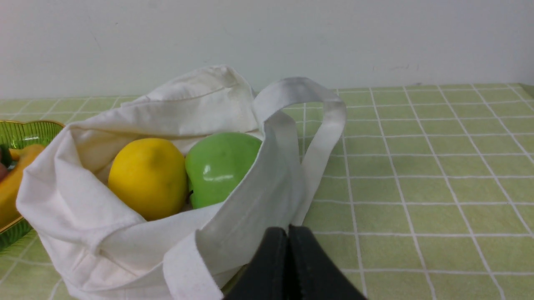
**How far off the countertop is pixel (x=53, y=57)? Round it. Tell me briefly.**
Its height is 7 cm.

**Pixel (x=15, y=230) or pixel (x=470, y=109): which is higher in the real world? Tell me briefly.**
It's pixel (x=15, y=230).

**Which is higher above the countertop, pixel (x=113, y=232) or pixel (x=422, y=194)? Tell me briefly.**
It's pixel (x=113, y=232).

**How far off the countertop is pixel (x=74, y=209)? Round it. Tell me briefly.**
Its height is 8 cm.

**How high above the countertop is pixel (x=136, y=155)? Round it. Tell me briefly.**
It's 9 cm up.

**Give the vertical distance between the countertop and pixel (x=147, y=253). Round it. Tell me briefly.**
Its height is 6 cm.

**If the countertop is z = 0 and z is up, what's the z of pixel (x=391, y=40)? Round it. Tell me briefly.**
Its height is 7 cm.

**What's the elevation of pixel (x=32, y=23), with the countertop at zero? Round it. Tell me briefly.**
Its height is 12 cm.

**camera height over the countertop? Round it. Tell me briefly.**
The camera is at 25 cm.

